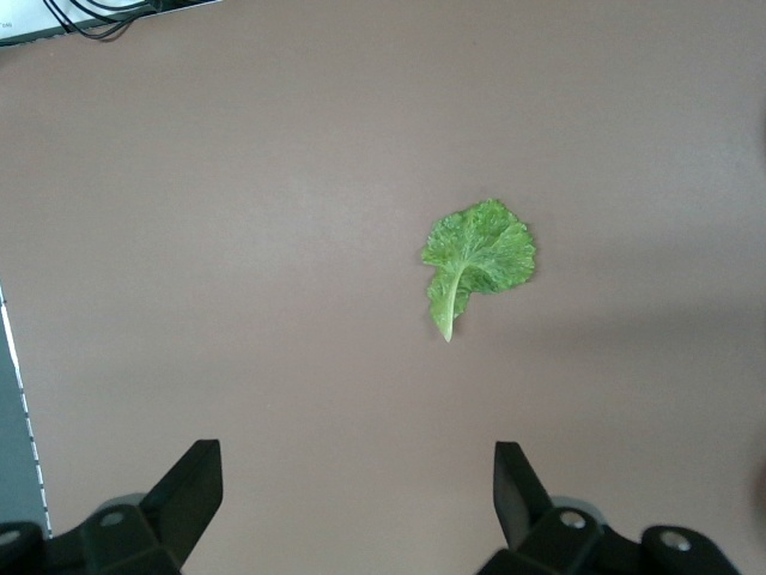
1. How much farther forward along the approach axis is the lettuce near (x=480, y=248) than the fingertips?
Looks like 15.6 in.
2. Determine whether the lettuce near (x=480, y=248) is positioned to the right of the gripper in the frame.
Yes
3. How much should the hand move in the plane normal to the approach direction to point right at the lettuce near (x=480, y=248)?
It's 4.8 in right and 3.2 in up in the gripper's frame.
